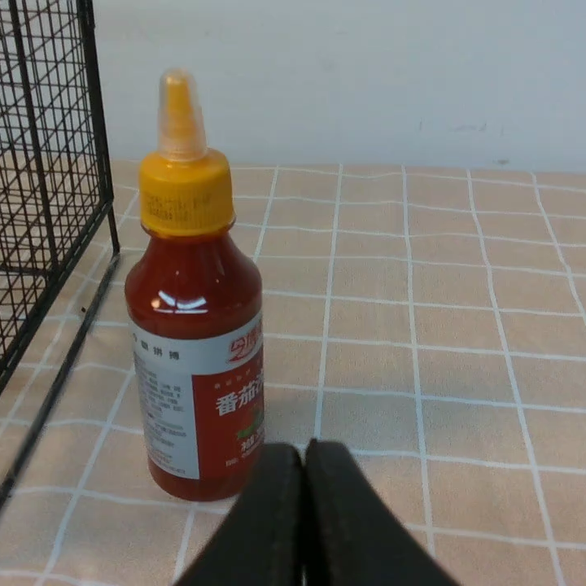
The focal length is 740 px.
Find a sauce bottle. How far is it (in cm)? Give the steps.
Position in the image: (195, 325)
Opposite edges: (124, 288), (261, 284)
Span in the image = sqrt((261 - 124)^2 + (288 - 284)^2) = 137 px
True span: about 5.1 cm
Distance = focal length * true span / span in the image = 740 * 5.1 / 137 = 27.5 cm
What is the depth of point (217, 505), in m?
0.317
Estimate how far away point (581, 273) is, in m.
0.471
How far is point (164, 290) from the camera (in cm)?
26.5
